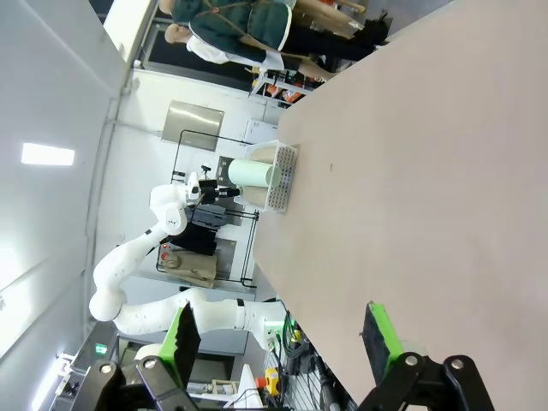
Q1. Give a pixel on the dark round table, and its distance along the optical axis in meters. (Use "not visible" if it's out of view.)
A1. not visible

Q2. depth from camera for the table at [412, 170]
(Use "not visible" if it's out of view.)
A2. roughly 0.40 m

